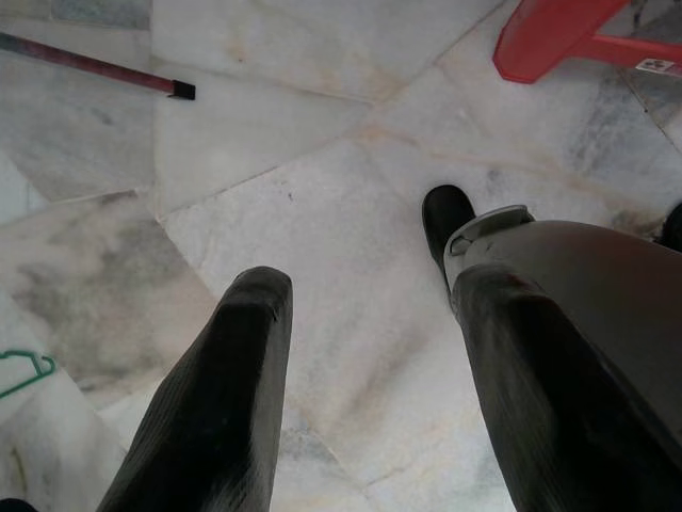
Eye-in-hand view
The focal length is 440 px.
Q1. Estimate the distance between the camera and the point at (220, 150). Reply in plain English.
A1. It's 636 mm away.

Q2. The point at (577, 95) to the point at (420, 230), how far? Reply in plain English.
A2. About 272 mm.

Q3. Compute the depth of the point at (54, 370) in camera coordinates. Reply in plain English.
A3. I'd estimate 730 mm.

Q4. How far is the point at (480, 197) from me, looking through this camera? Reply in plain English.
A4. Roughly 603 mm from the viewpoint.

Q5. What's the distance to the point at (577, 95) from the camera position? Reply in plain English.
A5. The depth is 572 mm.

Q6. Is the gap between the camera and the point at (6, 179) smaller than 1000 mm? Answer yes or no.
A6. yes

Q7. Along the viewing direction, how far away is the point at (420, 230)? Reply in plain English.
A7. The camera is 619 mm from the point at (420, 230).

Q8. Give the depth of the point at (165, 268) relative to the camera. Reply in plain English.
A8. 673 mm.

